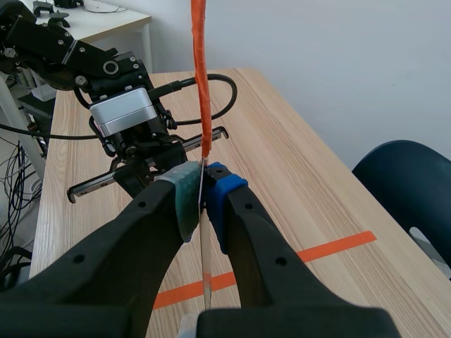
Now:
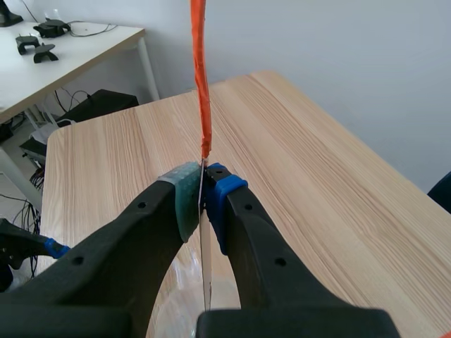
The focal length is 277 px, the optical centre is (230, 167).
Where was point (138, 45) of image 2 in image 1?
[143, 30]
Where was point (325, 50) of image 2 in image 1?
[299, 59]
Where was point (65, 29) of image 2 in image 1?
[78, 3]
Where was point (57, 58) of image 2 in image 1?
[69, 26]
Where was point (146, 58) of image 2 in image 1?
[148, 42]
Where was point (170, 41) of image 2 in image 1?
[172, 31]
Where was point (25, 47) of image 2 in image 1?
[40, 11]
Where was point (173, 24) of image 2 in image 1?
[177, 17]
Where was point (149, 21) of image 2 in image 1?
[156, 10]
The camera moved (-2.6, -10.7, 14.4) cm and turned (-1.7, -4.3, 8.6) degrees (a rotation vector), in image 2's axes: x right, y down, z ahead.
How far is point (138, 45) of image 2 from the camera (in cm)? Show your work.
Match in image 1: (143, 30)
Lens distortion: small
Corrected for the turn = (143, 30) rotated by (1.7, 4.3, -8.6) degrees = (144, 36)
Parallax in y = 36 - 45 = -9 px, too small to triangulate
Depth ≈ 106.7 cm
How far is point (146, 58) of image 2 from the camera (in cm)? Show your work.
Match in image 1: (148, 42)
Lens distortion: small
Corrected for the turn = (148, 42) rotated by (1.7, 4.3, -8.6) degrees = (151, 47)
Parallax in y = 47 - 58 = -11 px
Pixels from centre = 47 - 167 = -120 px
Depth = (focal length · move down - pixels from centre · move ahead) / parallax = (277 · (-10.7) - (-120) · 14.4) / (-11) = (-2963.9 - (-1728)) / (-11) = -1235.9 / (-11) = 112.4 cm
